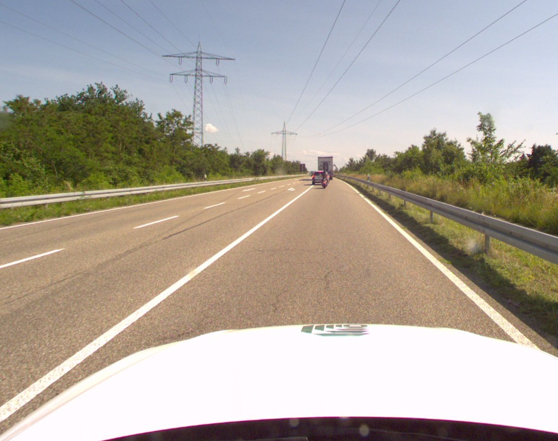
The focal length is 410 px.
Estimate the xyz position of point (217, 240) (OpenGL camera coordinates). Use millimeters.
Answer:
(-1297, -389, -9347)

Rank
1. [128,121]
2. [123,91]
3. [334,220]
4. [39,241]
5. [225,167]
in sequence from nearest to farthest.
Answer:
[39,241], [334,220], [128,121], [123,91], [225,167]

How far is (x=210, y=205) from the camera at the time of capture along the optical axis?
1860cm

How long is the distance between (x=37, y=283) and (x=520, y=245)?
21.6ft

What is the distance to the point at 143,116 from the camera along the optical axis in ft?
164

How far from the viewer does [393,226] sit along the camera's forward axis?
1042 centimetres

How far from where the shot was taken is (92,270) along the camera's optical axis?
268 inches

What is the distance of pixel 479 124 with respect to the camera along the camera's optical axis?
74.2 feet

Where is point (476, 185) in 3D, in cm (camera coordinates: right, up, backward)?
(927, 158, -1800)

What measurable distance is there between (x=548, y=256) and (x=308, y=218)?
848 centimetres

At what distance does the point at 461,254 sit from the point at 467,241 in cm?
91

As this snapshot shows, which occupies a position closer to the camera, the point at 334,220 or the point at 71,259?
the point at 71,259

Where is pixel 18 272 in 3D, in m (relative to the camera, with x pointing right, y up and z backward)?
(-3.97, -0.74, -6.99)

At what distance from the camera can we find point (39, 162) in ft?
91.8

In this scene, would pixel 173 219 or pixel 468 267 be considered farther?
pixel 173 219

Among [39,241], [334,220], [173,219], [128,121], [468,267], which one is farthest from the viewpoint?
[128,121]

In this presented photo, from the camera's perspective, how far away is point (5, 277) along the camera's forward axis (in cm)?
664

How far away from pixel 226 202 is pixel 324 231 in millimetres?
10927

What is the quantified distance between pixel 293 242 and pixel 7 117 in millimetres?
25742

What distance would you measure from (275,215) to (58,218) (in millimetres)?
7296

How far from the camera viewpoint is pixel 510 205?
12.9 meters

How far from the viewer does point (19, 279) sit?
6.45 metres

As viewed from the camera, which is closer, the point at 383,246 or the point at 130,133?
the point at 383,246
